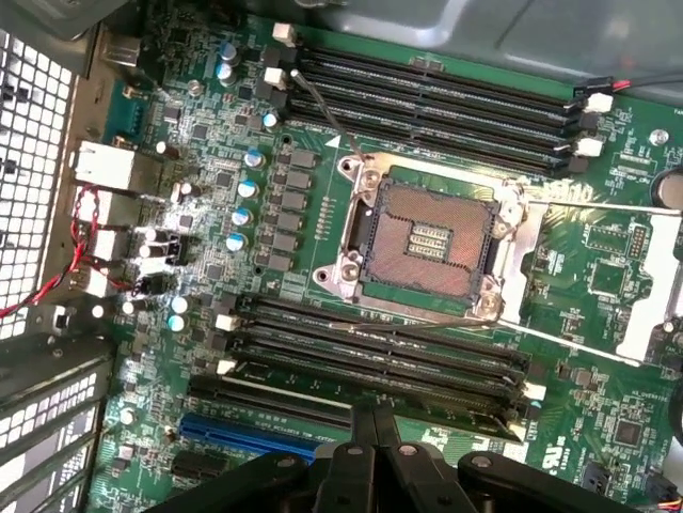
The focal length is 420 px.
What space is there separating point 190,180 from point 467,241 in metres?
0.14

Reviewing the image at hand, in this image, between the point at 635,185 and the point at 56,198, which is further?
the point at 635,185

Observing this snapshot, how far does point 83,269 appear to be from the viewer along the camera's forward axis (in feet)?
0.65

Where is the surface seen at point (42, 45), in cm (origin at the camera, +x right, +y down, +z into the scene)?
(-11.0, -7.9, 15.3)

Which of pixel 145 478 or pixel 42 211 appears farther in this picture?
pixel 145 478

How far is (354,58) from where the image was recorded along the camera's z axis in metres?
0.20

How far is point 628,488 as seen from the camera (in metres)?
0.21

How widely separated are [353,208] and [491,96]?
0.09 m

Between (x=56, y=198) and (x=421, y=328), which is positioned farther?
(x=421, y=328)

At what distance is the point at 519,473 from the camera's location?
0.09m

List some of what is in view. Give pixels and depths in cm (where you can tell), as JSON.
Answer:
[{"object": "ram", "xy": [299, 398]}, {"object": "CPU socket", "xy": [427, 241], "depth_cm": 20.9}]

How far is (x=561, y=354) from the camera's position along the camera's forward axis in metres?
0.21

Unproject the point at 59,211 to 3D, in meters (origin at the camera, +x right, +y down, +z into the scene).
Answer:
(-0.121, -0.022, 0.178)

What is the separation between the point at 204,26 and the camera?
8.17 inches

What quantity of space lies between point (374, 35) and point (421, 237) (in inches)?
4.02

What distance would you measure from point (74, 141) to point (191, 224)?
6.1 centimetres

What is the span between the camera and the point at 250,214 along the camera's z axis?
206mm

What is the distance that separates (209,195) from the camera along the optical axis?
21.1 centimetres
